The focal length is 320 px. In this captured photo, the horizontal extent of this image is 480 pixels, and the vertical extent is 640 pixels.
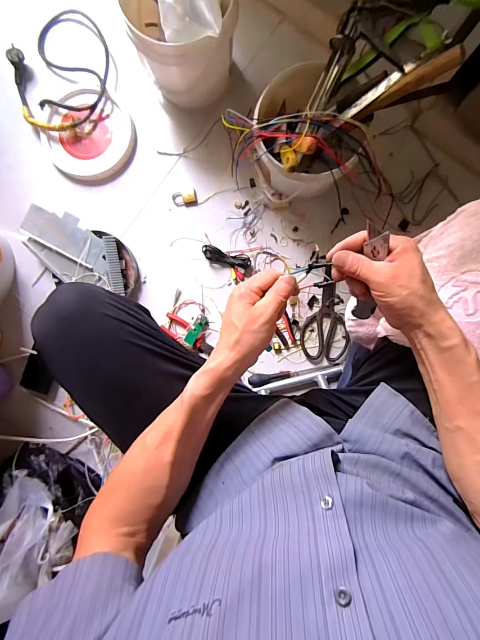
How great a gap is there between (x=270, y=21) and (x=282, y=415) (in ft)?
3.080

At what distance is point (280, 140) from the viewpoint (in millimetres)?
665

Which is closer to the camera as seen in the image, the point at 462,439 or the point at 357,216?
the point at 462,439

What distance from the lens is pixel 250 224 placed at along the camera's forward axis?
803 millimetres

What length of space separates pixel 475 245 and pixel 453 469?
25.8 cm

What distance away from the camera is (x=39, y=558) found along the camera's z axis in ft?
2.149

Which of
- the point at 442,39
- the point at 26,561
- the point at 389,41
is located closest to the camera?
the point at 442,39

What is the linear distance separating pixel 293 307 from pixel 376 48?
0.512 metres

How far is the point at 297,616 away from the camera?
0.687 feet

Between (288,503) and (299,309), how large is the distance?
547mm

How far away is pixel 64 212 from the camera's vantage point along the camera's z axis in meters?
0.783

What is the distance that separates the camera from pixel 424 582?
22.0 cm

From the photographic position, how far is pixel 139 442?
14.65 inches

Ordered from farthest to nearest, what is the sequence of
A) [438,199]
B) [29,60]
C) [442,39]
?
[29,60]
[438,199]
[442,39]

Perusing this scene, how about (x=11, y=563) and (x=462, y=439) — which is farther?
(x=11, y=563)

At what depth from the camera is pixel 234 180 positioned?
79.5 centimetres

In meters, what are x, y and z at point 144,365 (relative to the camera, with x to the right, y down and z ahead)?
(-0.119, 0.056, 0.404)

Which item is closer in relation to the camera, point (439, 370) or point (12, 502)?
point (439, 370)

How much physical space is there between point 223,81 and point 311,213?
36.3 centimetres

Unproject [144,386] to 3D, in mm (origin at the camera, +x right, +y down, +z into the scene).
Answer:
(-119, 82, 404)

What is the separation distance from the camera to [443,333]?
33.6 cm

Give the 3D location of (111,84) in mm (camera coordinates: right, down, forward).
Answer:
(-322, -589, 811)

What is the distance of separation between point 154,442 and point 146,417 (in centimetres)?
4.9
